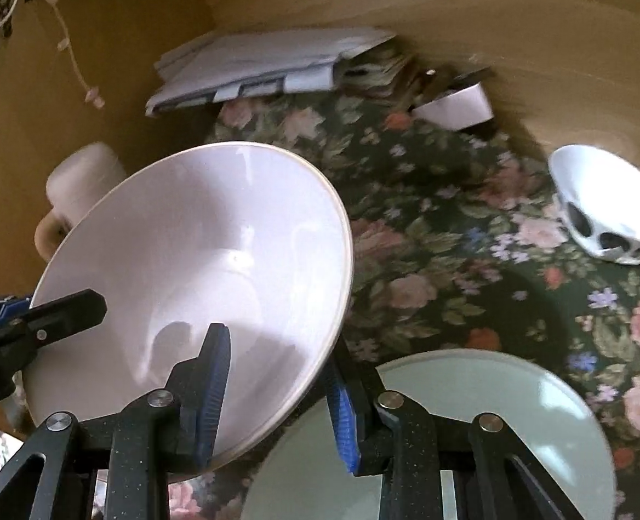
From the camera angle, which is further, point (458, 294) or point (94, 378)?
point (458, 294)

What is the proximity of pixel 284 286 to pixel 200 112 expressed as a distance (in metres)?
0.34

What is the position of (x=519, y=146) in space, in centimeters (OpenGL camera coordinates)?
(22.9, 12.3, -31.4)

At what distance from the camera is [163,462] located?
5.8 centimetres

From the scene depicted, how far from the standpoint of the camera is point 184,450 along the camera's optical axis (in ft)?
0.20

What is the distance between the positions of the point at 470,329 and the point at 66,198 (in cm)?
34.4

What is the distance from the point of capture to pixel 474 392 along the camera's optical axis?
0.16 m

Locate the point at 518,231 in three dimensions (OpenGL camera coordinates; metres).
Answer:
(0.175, 0.023, -0.257)

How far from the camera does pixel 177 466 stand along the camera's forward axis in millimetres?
61

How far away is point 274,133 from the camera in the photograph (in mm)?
287

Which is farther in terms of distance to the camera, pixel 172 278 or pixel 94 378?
pixel 172 278

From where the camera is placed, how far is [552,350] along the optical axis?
0.18 metres

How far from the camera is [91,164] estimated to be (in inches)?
9.30

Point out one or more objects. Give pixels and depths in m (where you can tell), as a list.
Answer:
- dark floral cloth (473,274): 0.242 m
- pale green plate (559,447)

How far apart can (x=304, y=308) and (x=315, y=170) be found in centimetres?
5.3

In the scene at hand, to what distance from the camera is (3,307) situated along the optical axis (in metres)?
0.12

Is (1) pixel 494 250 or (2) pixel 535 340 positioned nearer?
(2) pixel 535 340

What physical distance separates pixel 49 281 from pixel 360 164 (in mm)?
253
